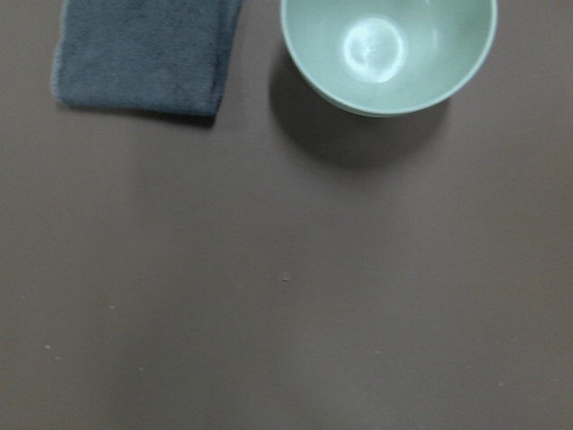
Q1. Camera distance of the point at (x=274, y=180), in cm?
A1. 31.2

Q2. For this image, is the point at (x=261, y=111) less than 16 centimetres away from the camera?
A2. no

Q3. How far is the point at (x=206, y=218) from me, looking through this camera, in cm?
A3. 31.1

